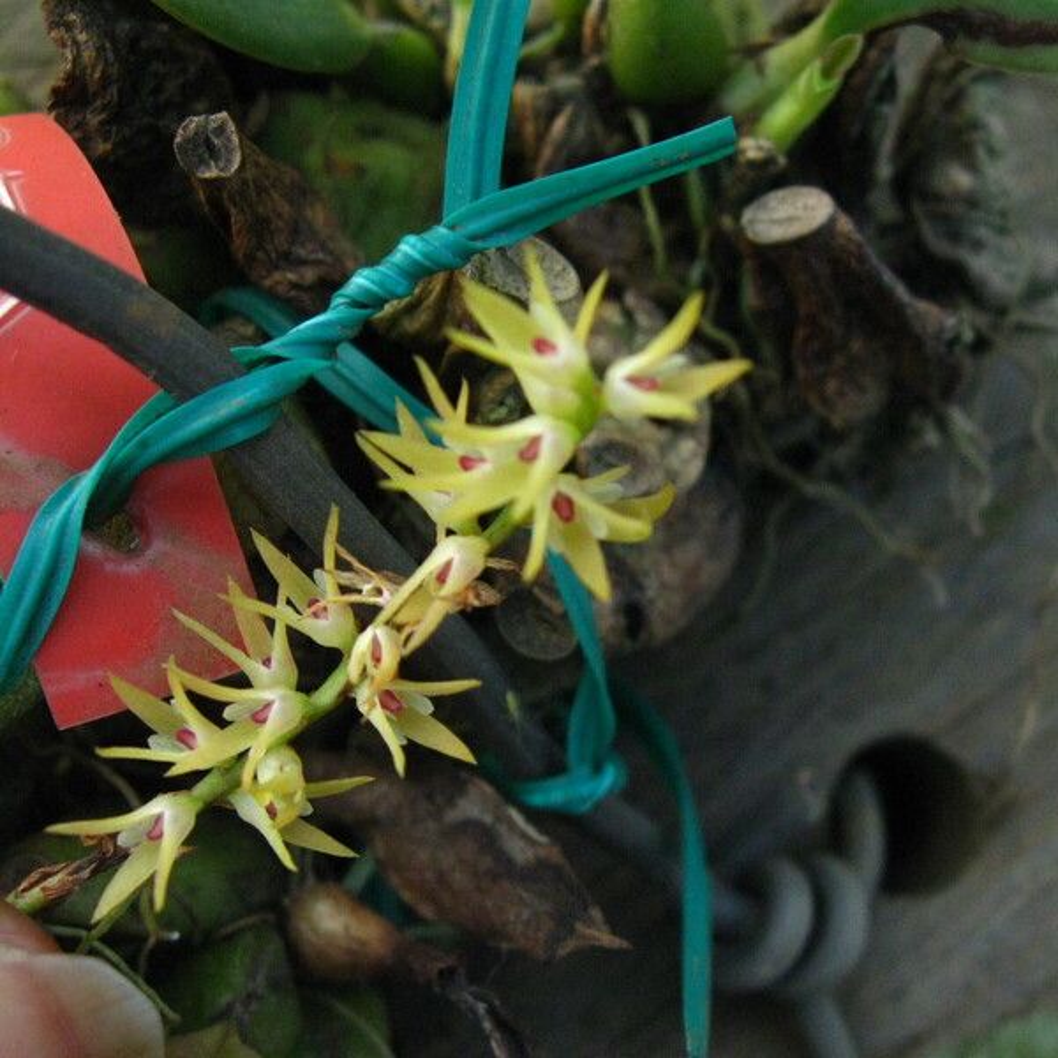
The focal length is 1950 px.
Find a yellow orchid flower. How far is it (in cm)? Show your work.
Location: (475, 466)
Edge pixels: (387, 475), (572, 455)
Span in the image = sqrt((572 - 387)^2 + (475 - 455)^2) = 186 px
Real span: about 1.4 cm
Distance from the camera = focal length * real span / span in the image = 1950 * 1.4 / 186 = 14.7 cm
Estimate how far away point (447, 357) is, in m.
0.196
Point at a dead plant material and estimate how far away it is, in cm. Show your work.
Location: (469, 859)
Edge pixels: (307, 757), (621, 947)
Span in the image = sqrt((621 - 307)^2 + (947 - 757)^2) = 367 px
Real span: about 3.9 cm
Distance from the camera = focal length * real span / span in the image = 1950 * 3.9 / 367 = 20.7 cm
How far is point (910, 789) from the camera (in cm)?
27.2
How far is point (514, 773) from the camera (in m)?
0.209
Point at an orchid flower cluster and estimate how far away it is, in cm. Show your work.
Location: (417, 600)
Edge pixels: (99, 917), (692, 298)
Span in the image = sqrt((692 - 99)^2 + (917 - 298)^2) = 857 px
Real span: about 7.0 cm
Distance from the camera = focal length * real span / span in the image = 1950 * 7.0 / 857 = 15.9 cm
